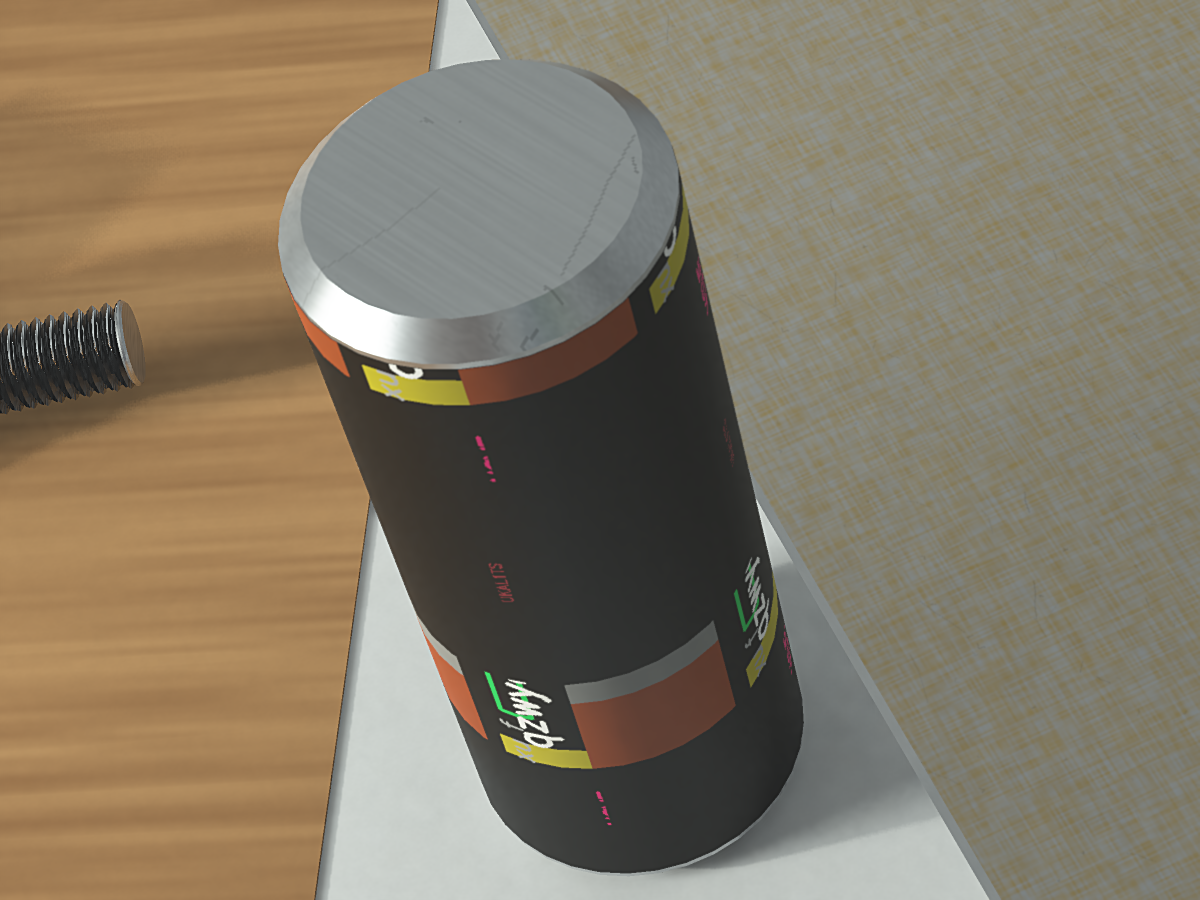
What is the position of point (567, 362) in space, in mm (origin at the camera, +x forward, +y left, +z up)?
(393, 4, 11)

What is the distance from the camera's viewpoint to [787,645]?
1.588 feet

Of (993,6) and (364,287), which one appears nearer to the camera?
(364,287)

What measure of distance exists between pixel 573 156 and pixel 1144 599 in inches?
50.45

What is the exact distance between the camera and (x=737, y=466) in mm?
441

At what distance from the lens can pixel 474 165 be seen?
1.329 ft

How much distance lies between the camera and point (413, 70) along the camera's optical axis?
2.007 ft

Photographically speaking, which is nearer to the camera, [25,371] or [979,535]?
[25,371]

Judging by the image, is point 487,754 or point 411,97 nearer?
point 411,97

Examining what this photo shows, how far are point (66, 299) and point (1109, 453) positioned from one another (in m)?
1.180

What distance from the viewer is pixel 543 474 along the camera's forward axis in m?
0.408

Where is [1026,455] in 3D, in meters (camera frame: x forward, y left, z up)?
(1.717, -0.234, -0.003)

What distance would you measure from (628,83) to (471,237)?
156.6 cm

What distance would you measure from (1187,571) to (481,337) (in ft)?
4.284

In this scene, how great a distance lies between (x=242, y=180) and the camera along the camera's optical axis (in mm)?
602

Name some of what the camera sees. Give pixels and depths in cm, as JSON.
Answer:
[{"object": "can", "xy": [553, 453], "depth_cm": 40.5}]

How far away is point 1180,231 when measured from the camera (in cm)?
179.6

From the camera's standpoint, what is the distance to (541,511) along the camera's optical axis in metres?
0.414
